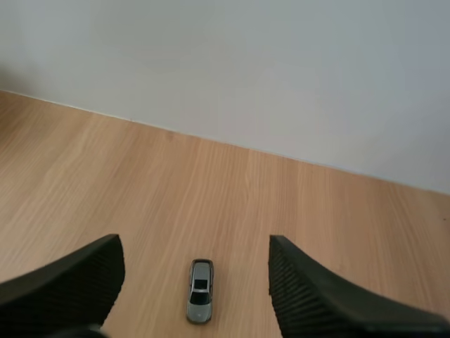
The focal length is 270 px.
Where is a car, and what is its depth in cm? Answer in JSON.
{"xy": [199, 311], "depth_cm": 28.0}
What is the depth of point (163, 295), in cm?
29.8
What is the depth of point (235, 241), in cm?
34.9
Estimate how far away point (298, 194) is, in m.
0.409
